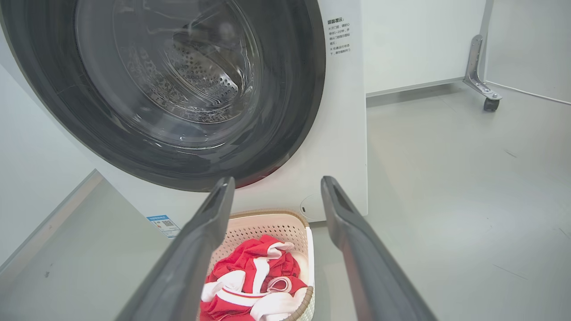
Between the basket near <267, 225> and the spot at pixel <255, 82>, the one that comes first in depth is the spot at pixel <255, 82>.
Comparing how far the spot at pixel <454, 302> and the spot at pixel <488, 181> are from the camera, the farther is the spot at pixel <488, 181>.
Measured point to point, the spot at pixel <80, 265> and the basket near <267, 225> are 80.7cm apart.
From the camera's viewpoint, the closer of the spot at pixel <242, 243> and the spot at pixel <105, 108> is the spot at pixel <105, 108>.
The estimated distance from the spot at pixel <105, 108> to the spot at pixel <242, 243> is 40.3cm.
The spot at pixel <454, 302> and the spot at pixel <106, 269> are 102.6cm apart.
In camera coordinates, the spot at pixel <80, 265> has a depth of 79.8cm.
